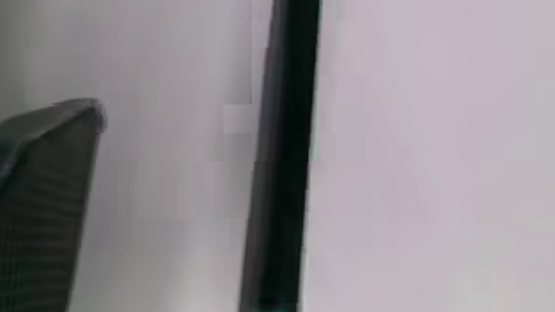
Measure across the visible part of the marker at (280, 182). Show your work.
Real size ≈ 1.0 cm
Endpoints: (266, 181), (308, 184)
Apparent size = √((308 − 266)² + (184 − 181)²) = 42 px
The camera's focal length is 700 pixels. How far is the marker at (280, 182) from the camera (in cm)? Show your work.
Distance = focal length × real size ÷ apparent size = 700 × 1.0 ÷ 42 = 16.7 cm
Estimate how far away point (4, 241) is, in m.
0.068
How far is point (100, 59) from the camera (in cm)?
15.8
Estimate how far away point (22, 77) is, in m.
0.151
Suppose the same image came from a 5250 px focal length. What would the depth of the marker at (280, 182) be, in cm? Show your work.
Distance = focal length × real size ÷ apparent size = 5250 × 1.0 ÷ 42 = 125.0 cm
